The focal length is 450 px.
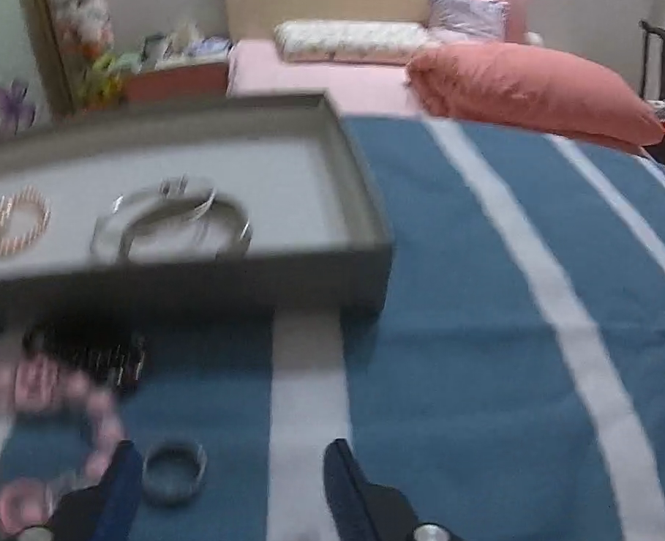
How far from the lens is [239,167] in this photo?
29.0 cm

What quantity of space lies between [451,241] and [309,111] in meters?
0.160

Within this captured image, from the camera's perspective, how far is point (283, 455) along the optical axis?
5.46 inches

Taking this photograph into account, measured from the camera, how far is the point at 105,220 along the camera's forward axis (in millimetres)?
240

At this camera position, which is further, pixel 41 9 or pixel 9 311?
pixel 41 9

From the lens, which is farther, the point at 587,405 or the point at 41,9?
the point at 41,9

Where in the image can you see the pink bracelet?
[23,442]

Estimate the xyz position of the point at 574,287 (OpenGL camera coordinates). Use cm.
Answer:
(13.3, -0.4, -22.0)

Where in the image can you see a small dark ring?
[174, 472]

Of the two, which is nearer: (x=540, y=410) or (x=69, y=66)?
(x=540, y=410)

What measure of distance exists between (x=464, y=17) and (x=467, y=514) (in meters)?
2.201

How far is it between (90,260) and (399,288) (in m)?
0.157

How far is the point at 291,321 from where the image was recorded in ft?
0.611

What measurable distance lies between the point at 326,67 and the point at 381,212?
156.7 cm

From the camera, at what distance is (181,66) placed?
1.684m

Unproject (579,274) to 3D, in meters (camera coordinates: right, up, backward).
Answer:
(0.142, 0.003, -0.229)

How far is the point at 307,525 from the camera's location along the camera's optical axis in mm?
120

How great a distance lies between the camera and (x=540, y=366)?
0.176 metres

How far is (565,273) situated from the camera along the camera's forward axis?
0.228 metres
